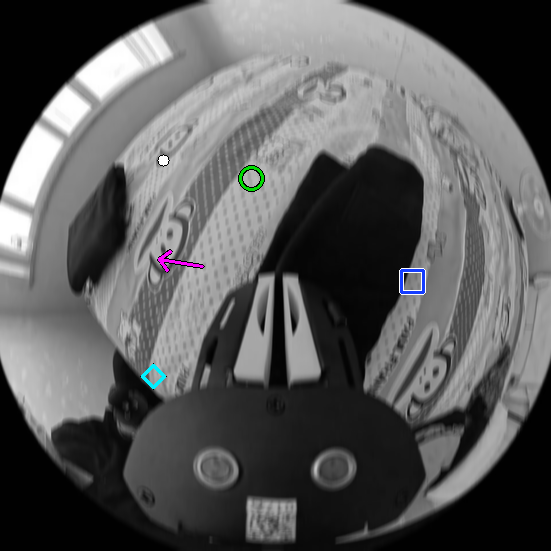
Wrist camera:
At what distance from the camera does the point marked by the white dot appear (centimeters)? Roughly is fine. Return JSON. {"value_cm": 34}
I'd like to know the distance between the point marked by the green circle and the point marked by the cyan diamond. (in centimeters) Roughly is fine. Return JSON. {"value_cm": 49}
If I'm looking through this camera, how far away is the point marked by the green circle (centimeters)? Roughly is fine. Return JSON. {"value_cm": 29}
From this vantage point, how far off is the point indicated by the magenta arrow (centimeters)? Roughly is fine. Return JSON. {"value_cm": 30}
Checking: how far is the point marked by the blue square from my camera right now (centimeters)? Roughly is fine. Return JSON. {"value_cm": 24}
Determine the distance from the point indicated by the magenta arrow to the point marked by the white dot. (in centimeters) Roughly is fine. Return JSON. {"value_cm": 34}
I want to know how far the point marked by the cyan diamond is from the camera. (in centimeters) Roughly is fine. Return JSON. {"value_cm": 27}
